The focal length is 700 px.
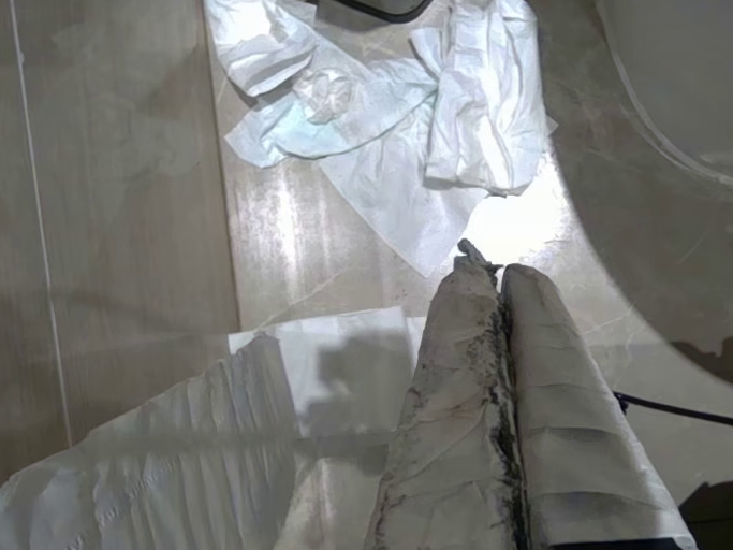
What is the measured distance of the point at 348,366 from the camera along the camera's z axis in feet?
1.98

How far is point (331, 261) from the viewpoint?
2.008 ft

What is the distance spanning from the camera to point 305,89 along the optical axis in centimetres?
60.4

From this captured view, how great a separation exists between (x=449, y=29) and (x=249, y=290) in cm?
28.2

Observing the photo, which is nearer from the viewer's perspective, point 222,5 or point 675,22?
point 675,22

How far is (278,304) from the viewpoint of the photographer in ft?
2.04

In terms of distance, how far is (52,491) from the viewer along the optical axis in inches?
6.76

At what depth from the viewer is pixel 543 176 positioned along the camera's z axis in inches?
22.68

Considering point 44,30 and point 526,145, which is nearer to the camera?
point 44,30

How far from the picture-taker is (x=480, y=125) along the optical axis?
568 millimetres

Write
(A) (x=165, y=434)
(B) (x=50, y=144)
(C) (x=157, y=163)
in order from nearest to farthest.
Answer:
(A) (x=165, y=434) → (B) (x=50, y=144) → (C) (x=157, y=163)

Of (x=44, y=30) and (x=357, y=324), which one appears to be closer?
(x=44, y=30)

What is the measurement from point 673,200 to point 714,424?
0.19 m

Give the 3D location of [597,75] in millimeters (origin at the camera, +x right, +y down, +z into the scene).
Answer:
(195, -167, 578)

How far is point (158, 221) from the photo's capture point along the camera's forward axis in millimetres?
512

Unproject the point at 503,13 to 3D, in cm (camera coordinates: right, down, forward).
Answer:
(11.5, -21.4, 57.5)

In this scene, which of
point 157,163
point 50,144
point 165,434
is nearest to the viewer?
point 165,434

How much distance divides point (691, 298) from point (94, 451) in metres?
0.50

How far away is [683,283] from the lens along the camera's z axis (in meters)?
0.56

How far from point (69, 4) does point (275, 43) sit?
0.676ft

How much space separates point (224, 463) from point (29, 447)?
103mm

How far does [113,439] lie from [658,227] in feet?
1.57

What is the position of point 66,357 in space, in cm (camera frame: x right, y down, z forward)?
(-15.9, 4.5, 38.5)
